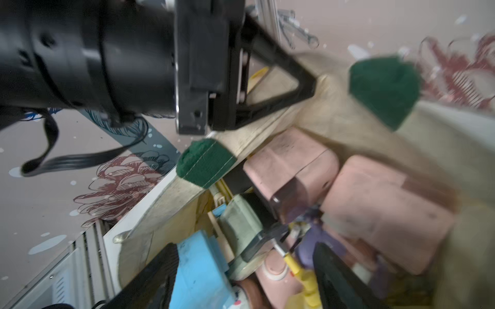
<question>how much up/down does the arm need to go, in the gripper's frame, to face the blue sharpener at pixel (200, 268) straight on
Options: 7.3cm up | 7.3cm down</question>
<answer>7.3cm down</answer>
<question>How far sideways must you move the gripper to be aligned with the blue sharpener at pixel (200, 268)?
Options: 4.3cm to the left | 4.3cm to the right</question>
<answer>4.3cm to the left</answer>
<question>What's the forward offset of the blue sharpener at pixel (200, 268) from the fingertips along the tool axis?
Options: 1.8cm | 3.6cm | 0.9cm</question>
<answer>3.6cm</answer>
